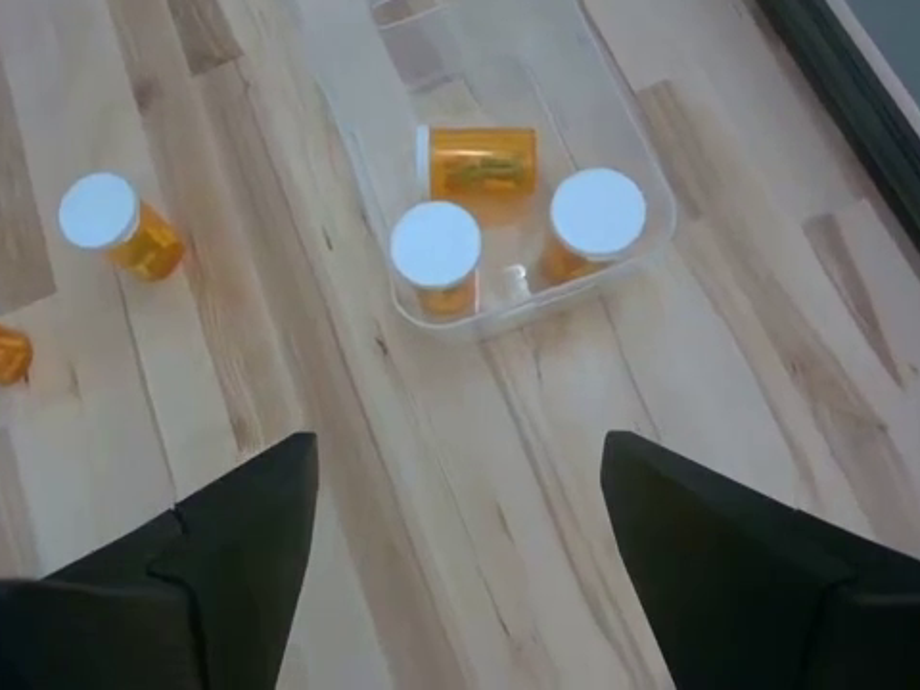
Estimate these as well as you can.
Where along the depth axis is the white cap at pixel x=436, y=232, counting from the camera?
Estimated at 309 mm.

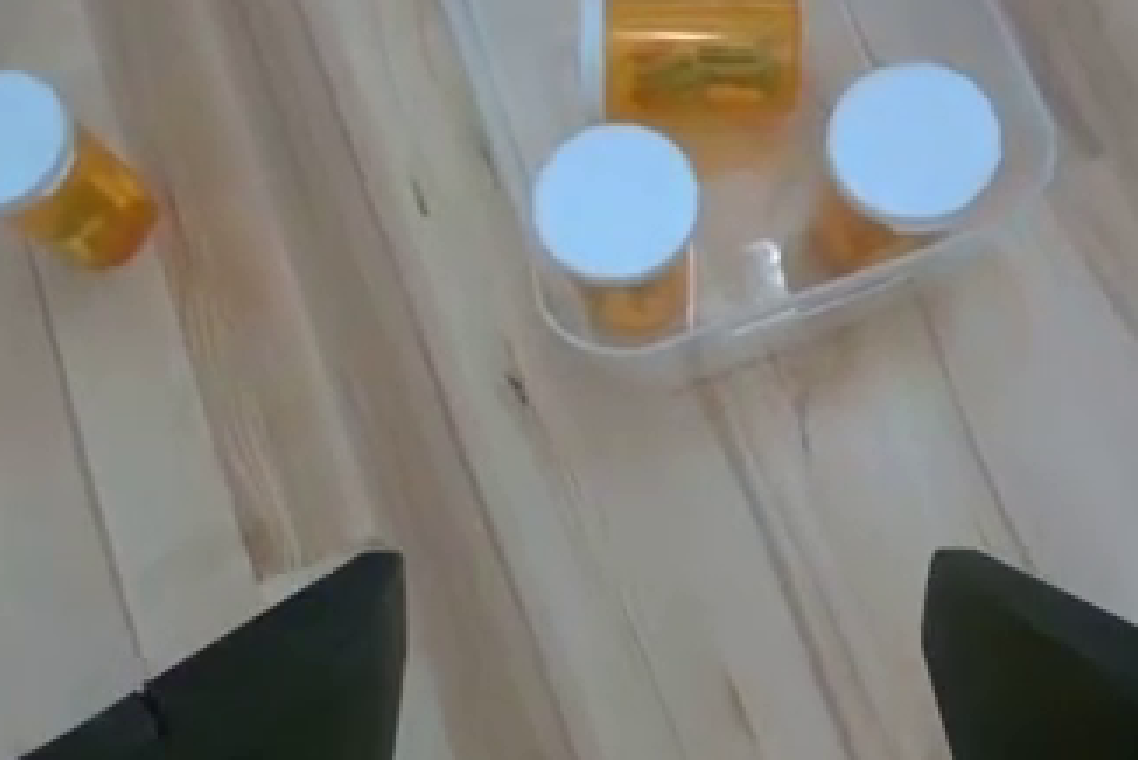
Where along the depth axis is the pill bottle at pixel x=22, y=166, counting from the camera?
Estimated at 338 mm.

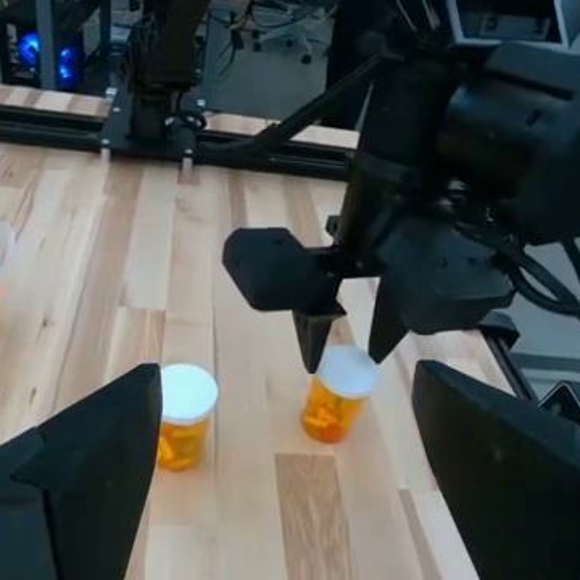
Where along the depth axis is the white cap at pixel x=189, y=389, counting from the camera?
Estimated at 336 mm.

